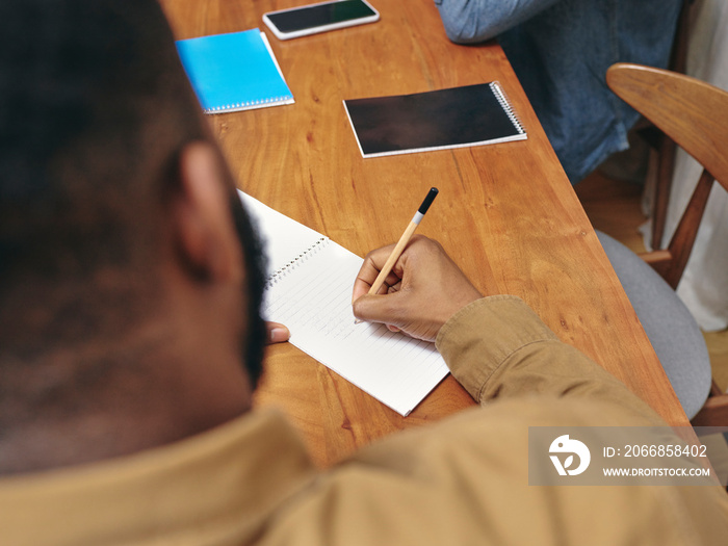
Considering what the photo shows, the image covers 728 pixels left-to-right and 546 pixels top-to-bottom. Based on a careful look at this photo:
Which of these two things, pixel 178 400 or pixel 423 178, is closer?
pixel 178 400

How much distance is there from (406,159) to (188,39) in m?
0.53

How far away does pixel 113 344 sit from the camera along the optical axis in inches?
10.2

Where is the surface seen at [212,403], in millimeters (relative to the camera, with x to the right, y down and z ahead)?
(-79, 68, 308)

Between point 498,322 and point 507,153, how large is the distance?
0.35 metres

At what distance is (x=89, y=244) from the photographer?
0.24 meters

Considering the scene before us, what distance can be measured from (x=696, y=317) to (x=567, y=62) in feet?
2.62

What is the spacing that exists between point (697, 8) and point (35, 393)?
1737mm

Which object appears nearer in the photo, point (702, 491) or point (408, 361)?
point (702, 491)

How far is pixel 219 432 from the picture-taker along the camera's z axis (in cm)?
28

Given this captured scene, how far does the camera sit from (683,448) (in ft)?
1.79

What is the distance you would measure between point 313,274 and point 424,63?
0.53 m

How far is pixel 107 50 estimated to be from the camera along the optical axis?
254mm

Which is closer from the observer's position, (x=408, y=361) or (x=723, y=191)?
(x=408, y=361)

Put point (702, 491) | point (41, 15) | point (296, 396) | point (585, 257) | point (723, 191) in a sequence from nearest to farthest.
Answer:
point (41, 15), point (702, 491), point (296, 396), point (585, 257), point (723, 191)

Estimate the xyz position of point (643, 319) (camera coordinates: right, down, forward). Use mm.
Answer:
(464, 78, 975)

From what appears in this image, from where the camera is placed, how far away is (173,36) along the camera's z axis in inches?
11.8

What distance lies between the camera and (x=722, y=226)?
1457 millimetres

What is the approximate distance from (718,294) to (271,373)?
135cm

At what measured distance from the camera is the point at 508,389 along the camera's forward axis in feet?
1.99

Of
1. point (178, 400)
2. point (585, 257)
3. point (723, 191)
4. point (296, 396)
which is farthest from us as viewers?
point (723, 191)

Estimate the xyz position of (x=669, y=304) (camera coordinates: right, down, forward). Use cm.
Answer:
(52, 5, 100)

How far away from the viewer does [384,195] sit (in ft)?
2.72
